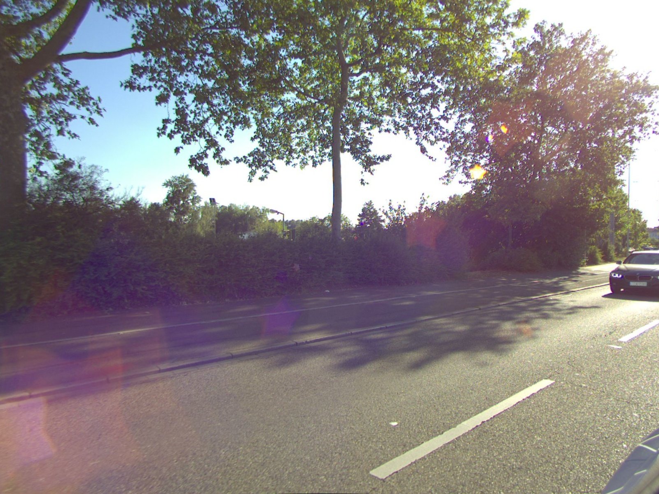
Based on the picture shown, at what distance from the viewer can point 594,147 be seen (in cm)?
2229

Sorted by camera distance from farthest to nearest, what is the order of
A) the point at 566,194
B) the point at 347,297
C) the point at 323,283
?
the point at 566,194 → the point at 323,283 → the point at 347,297

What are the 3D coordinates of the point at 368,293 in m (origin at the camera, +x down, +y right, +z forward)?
(1.28, 1.11, 11.74)

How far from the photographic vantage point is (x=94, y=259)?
8.17 m

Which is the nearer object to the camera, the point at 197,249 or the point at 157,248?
the point at 157,248

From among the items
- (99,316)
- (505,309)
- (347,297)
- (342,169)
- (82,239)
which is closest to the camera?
(99,316)

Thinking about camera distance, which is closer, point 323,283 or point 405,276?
point 323,283

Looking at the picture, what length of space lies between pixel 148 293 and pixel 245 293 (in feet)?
8.07

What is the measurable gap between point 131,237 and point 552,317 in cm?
950

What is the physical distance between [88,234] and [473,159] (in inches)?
944

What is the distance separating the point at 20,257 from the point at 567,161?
26403 millimetres

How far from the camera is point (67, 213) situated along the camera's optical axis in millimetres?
8825

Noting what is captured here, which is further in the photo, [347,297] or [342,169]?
[342,169]

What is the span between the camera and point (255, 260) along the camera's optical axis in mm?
10544

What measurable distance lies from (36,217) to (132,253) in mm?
1944

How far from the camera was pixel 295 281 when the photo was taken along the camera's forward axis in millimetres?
11632

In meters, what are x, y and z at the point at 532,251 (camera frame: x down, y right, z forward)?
(0.22, 11.15, 22.67)

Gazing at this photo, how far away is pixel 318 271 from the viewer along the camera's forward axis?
1202 cm

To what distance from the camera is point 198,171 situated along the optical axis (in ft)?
39.2

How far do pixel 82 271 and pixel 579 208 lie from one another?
27.2 metres

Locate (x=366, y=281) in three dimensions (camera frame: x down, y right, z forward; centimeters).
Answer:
(109, 122, 1354)

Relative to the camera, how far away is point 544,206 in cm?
2173

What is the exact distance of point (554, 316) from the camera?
29.2 feet
